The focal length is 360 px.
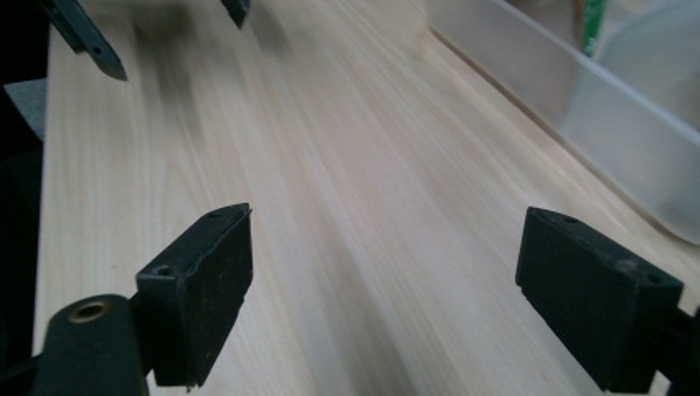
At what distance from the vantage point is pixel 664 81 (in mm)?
192

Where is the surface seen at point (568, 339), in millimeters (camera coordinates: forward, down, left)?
(79, 32, -49)

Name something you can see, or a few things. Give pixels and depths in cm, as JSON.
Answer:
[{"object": "bin wall", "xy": [595, 108], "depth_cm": 15.6}]

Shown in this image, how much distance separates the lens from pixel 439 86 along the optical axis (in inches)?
8.65

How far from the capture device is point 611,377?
68 mm

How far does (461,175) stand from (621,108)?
7.1 cm

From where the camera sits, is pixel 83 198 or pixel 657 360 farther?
pixel 83 198

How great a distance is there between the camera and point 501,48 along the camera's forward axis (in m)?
0.19

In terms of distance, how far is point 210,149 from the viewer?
0.681ft

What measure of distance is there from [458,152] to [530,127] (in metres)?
0.04

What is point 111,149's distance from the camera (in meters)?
0.21

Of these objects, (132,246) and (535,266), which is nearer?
(535,266)

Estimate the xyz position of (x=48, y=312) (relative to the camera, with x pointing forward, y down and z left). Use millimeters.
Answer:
(162, 52, 137)

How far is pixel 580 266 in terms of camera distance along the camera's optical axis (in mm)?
76

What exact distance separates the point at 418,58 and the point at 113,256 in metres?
0.21

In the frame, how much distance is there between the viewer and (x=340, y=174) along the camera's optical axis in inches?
7.49

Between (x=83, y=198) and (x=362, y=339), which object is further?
(x=83, y=198)

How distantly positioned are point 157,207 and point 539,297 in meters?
0.18
